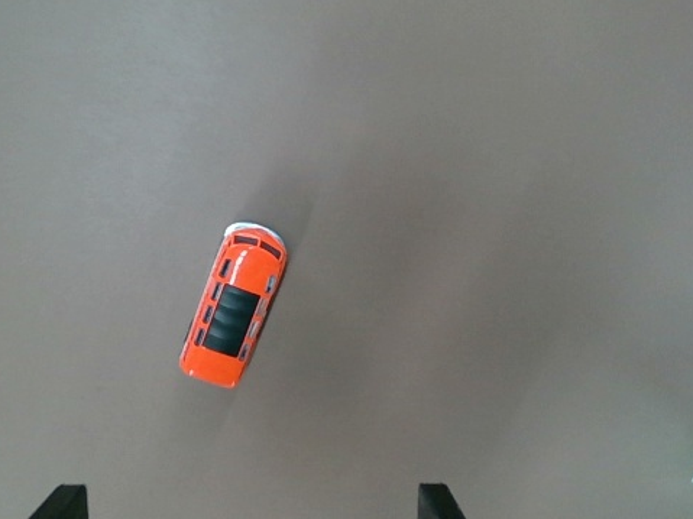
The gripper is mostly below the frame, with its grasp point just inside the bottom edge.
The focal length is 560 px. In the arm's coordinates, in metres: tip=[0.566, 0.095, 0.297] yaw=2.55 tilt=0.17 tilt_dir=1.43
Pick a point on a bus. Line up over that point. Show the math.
Bus: pixel (236, 304)
Spot straight below the gripper: (249, 289)
Gap right in the picture ≈ -0.010 m
Gap up in the picture ≈ -0.010 m
Picture right, in the arm's axes = (cos(yaw), sin(yaw)) = (cos(2.55), sin(2.55)) = (-0.830, 0.558)
Picture up, in the arm's axes = (-sin(yaw), cos(yaw)) = (-0.558, -0.830)
Move = gap right × picture right + gap up × picture up = -0.010 × (-0.830, 0.558) + (-0.010) × (-0.558, -0.830) = (0.014, 0.003) m
Goal = tip + move = (0.566, 0.095) + (0.014, 0.003) = (0.580, 0.098) m
Length of the move = √(0.014² + 0.003²) = 0.014 m
Lined up to begin with (within 0.02 m)? 0.014 < 0.02, so yes
